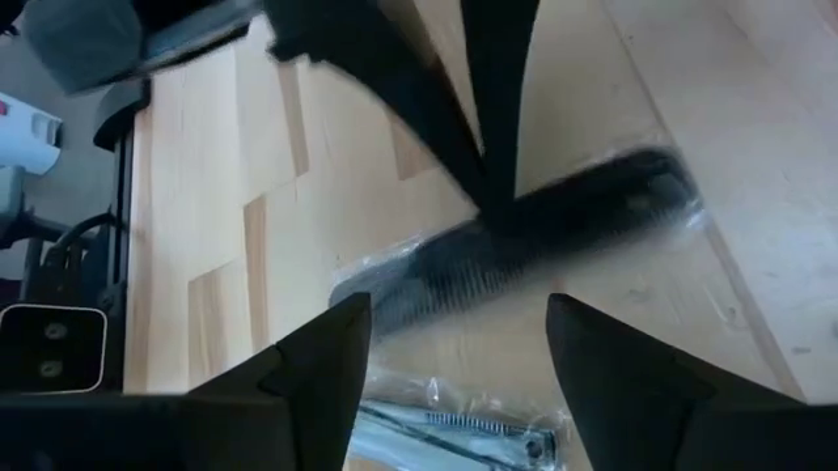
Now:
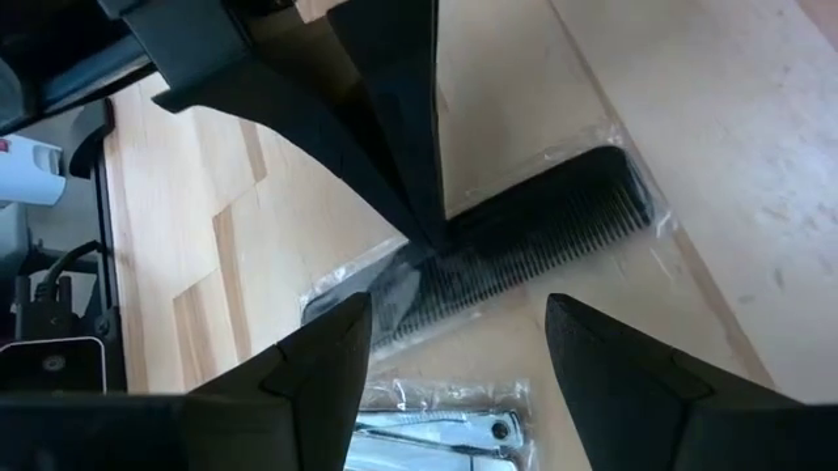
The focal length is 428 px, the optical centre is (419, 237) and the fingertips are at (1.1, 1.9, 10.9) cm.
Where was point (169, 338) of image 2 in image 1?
[179, 322]
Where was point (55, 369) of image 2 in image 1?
[56, 337]
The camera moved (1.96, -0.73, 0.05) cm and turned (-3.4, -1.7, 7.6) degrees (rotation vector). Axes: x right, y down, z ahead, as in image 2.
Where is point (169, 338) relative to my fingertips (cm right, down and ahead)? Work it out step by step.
Match in image 1: (179, 322)
Lens distortion: small
Without the rotation = (179, 322) rotated by (3.4, 1.7, -7.6) degrees = (209, 324)
Parallax in x = 209 - 169 = 40 px
Pixels from centre = 209 - 419 = -210 px
Depth = (focal length × move right - pixels from centre × move ahead) / parallax = (428 × 1.96 - (-210) × 0.05) / 40 = (838.88 - (-10.5)) / 40 = 849.38 / 40 = 21.2 cm
Right of the camera ≈ -12.5 cm
Down from the camera ≈ 5.1 cm
From the fingertips = (right, down, depth) - fingertips = (-12.5, 5.1, 21.2) - (1.1, 1.9, 10.9) = (-13.6, 3.2, 10.3) cm
Between the fingers? no
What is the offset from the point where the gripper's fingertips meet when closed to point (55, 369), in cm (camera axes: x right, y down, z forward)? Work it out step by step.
Match in image 1: (56, 337)
Lens distortion: small
Without the rotation = (56, 337) rotated by (3.4, 1.7, -7.6) degrees = (96, 353)
Parallax in x = 96 - 55 = 41 px
Pixels from centre = 96 - 419 = -323 px
Depth = (focal length × move right - pixels from centre × move ahead) / parallax = (428 × 1.96 - (-323) × 0.05) / 41 = (838.88 - (-16.15)) / 41 = 855.03 / 41 = 20.9 cm
Right of the camera ≈ -18.0 cm
Down from the camera ≈ 6.6 cm
From the fingertips = (right, down, depth) - fingertips = (-18.0, 6.6, 20.9) - (1.1, 1.9, 10.9) = (-19.1, 4.7, 10.0) cm
Between the fingers? no
